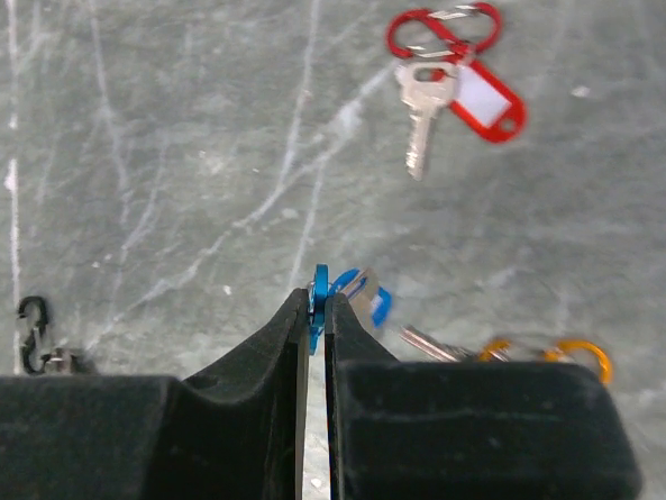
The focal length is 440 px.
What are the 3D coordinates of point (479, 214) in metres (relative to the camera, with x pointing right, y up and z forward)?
(0.065, 0.016, 0.197)

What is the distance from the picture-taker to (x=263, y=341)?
9.7 centimetres

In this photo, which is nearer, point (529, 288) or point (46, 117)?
point (529, 288)

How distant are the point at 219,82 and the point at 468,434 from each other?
0.24 metres

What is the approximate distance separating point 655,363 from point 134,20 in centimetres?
31.8

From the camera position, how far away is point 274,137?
0.752 feet

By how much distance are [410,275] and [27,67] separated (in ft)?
0.93

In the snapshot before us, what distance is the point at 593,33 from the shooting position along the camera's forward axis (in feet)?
0.59

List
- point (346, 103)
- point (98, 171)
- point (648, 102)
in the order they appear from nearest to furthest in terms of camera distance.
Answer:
point (648, 102) < point (346, 103) < point (98, 171)

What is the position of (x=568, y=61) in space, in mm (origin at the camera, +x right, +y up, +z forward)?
(100, 80, 184)

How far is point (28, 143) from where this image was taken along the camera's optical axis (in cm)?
28.7

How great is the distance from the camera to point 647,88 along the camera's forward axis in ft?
0.57

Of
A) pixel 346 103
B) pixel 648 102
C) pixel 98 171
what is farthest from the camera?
pixel 98 171

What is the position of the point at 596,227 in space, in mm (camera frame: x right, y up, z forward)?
(110, 9, 181)

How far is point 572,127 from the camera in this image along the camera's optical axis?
0.604 feet

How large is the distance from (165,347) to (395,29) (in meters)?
0.21

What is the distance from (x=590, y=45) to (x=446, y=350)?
14.4cm

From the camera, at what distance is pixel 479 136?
0.644ft

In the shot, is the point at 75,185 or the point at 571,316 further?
the point at 75,185

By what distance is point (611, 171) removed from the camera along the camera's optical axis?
17.9 centimetres

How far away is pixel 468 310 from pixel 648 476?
95 millimetres

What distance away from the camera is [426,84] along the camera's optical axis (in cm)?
20.1

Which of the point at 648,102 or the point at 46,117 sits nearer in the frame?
the point at 648,102
